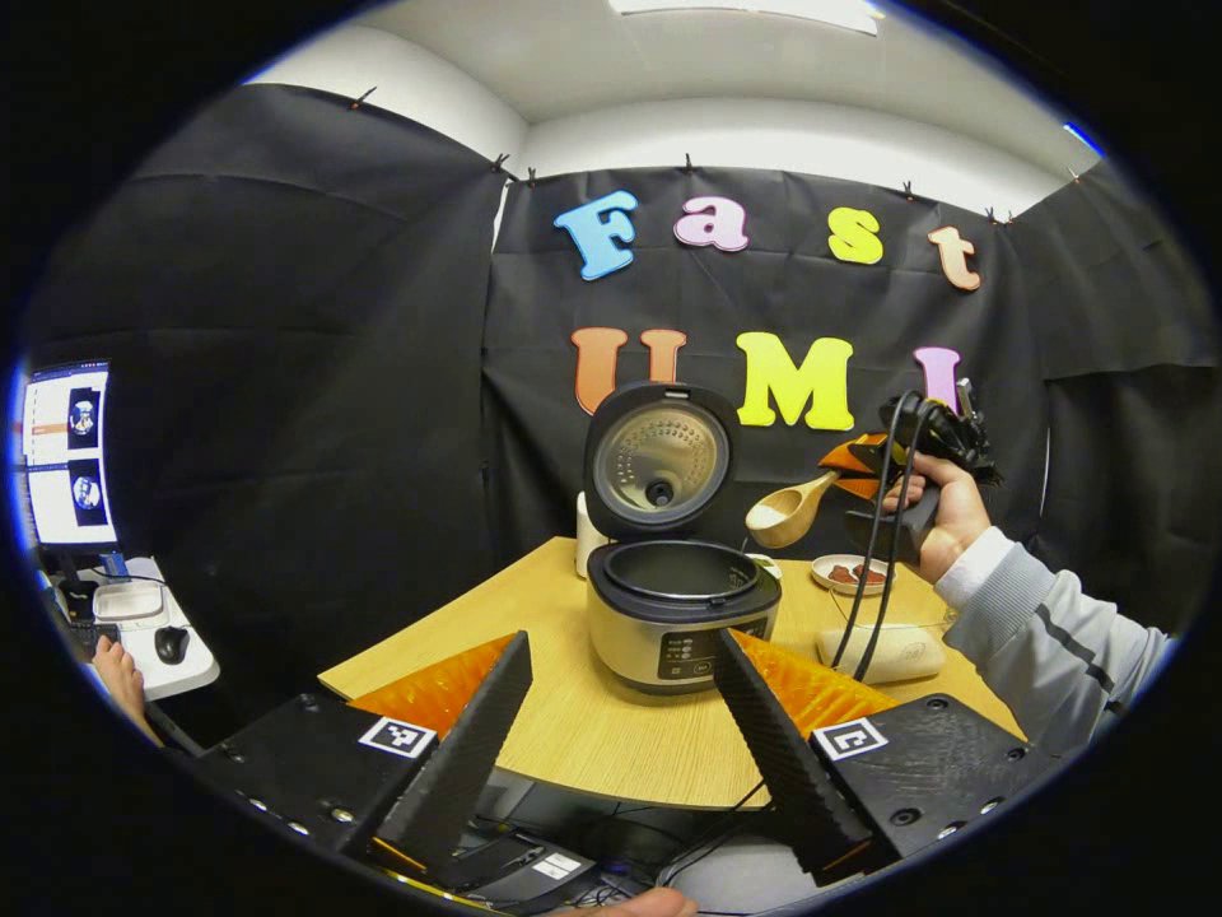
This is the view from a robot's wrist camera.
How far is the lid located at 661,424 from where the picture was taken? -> Around 51.2 centimeters
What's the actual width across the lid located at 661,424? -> Around 19.9 centimeters
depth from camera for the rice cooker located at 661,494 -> Around 55.9 centimeters
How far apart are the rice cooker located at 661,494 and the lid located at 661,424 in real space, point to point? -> Around 11.5 centimeters
